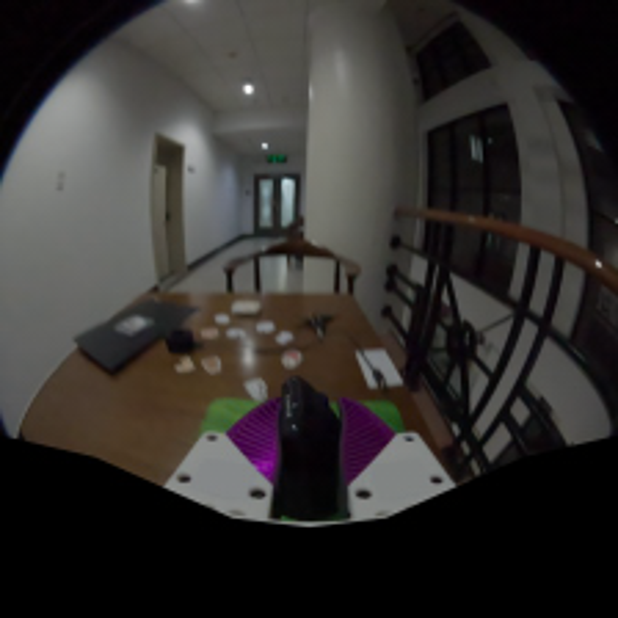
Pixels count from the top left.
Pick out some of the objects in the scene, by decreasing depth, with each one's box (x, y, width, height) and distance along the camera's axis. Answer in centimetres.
- wooden chair: [223, 237, 138, 58], 129.5 cm
- small white piece: [257, 320, 19, 14], 52.0 cm
- white paper sheet: [356, 348, 47, 41], 42.5 cm
- small white piece: [281, 350, 22, 20], 41.3 cm
- small white piece: [201, 356, 20, 19], 38.1 cm
- black laptop: [74, 301, 122, 71], 38.0 cm
- small white piece: [174, 356, 22, 16], 37.1 cm
- black cable: [331, 331, 58, 61], 37.0 cm
- small white piece: [243, 378, 25, 25], 33.7 cm

